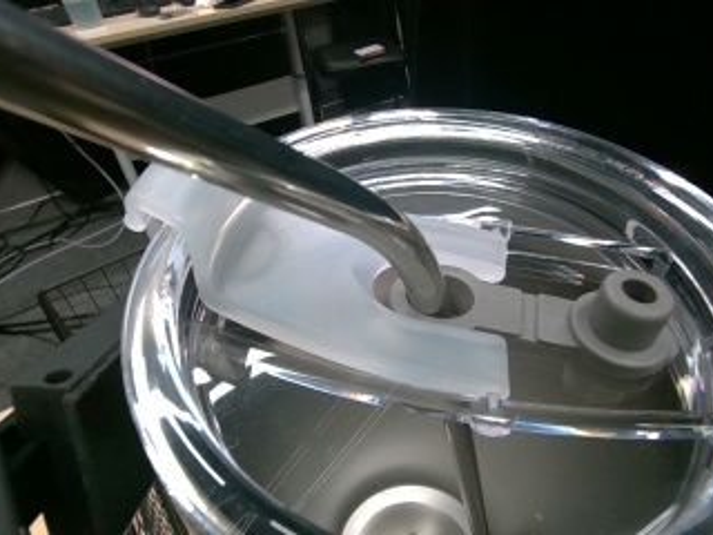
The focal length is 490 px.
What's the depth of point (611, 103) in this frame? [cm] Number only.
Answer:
97
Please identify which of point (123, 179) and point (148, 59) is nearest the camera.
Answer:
point (148, 59)
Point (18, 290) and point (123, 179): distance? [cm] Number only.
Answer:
63
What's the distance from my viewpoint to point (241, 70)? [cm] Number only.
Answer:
201
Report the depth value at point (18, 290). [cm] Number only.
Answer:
172
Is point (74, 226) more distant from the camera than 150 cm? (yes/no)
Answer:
yes
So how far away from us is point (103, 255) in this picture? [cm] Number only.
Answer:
183
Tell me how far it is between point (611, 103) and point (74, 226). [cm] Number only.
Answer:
198
